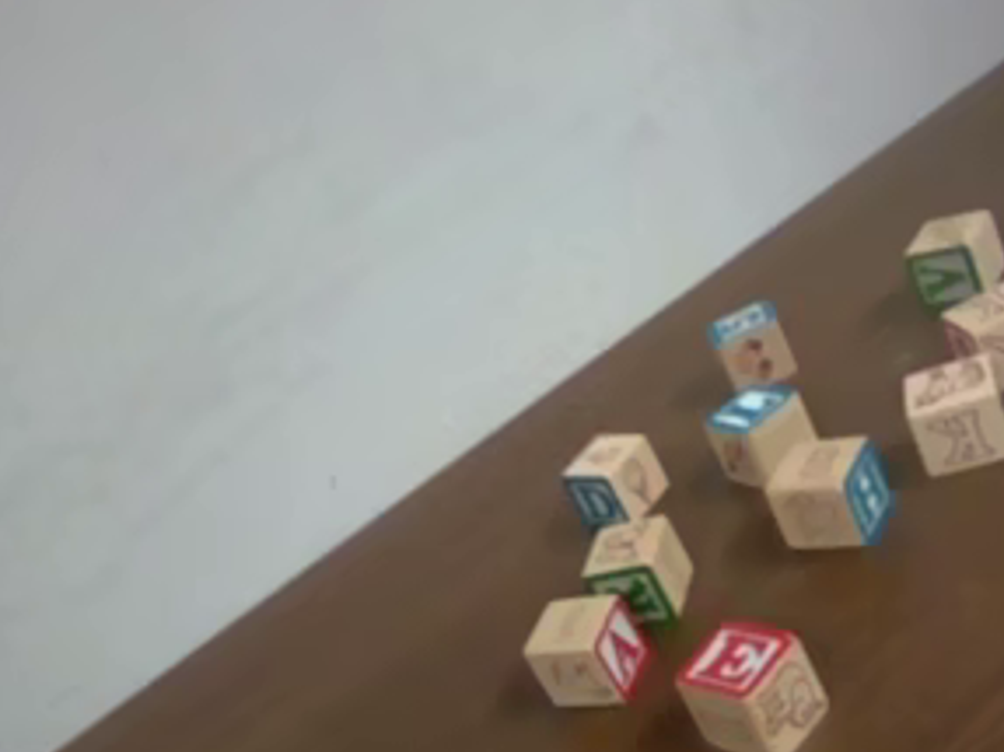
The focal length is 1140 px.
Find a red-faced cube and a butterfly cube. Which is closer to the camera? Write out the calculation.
Red-faced cube: pixel (753, 694), depth ≈ 34.5 cm
Butterfly cube: pixel (830, 498), depth ≈ 41.0 cm
Depths: 34.5 < 41.0
Closer to the camera: red-faced cube
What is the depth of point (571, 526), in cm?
54.1
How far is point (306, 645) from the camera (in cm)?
58.8
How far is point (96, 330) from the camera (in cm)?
58.6
